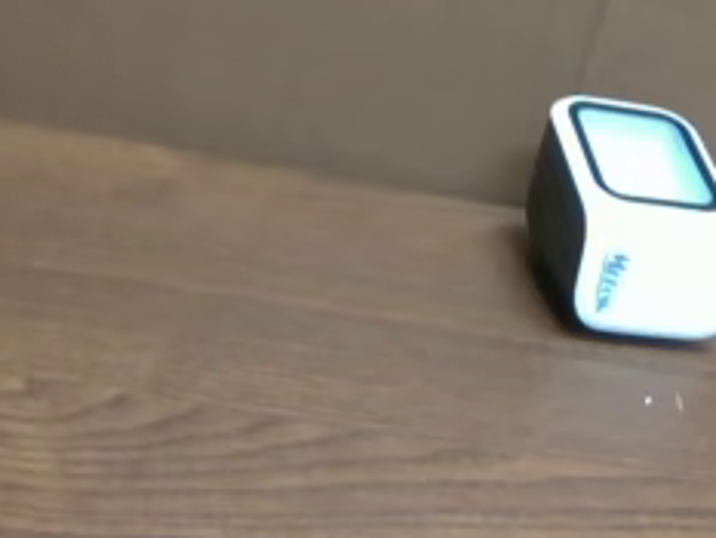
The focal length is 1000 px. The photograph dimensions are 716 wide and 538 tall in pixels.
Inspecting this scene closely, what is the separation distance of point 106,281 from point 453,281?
0.592 ft

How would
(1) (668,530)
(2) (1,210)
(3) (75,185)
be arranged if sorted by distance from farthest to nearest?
(3) (75,185)
(2) (1,210)
(1) (668,530)

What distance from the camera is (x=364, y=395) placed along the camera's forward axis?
0.423 meters

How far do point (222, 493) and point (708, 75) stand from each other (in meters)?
0.409

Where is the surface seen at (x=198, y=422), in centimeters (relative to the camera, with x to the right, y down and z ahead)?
(-6.3, 6.0, 38.6)

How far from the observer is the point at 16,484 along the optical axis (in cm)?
33.6

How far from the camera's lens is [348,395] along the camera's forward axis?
1.381 feet

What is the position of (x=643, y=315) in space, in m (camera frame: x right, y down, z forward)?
(0.142, 0.023, 0.500)

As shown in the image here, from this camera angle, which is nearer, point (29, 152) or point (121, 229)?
point (121, 229)

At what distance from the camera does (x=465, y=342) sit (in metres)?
0.478

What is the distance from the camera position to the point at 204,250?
0.508 meters

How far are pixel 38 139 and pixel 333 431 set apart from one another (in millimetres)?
295

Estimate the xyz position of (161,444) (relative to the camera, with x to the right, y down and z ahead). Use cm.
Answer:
(-7.4, 6.6, 37.1)

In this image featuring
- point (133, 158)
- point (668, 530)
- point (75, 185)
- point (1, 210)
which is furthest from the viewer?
point (133, 158)

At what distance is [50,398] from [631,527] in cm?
22.9

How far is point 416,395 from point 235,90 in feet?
0.869

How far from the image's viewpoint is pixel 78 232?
0.499 meters

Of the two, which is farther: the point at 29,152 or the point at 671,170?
the point at 29,152

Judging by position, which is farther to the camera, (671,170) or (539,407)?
(671,170)

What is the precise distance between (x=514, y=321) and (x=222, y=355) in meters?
0.157

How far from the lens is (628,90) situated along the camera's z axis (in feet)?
1.999

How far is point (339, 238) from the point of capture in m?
0.548

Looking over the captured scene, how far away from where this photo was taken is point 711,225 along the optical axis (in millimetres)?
493
